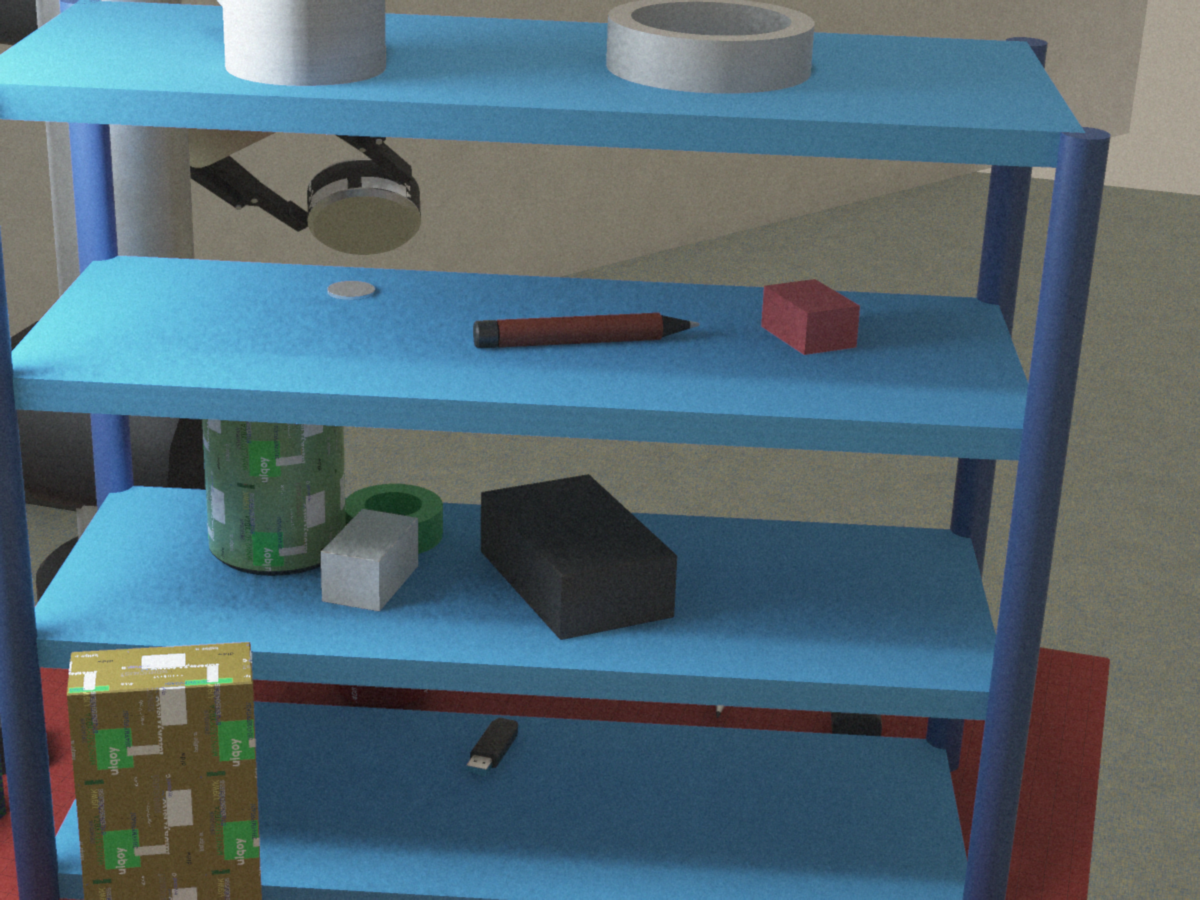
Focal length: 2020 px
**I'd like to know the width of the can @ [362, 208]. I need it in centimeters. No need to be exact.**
8 centimetres

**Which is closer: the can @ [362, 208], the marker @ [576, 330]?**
The marker

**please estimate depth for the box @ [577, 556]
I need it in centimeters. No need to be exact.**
103 centimetres

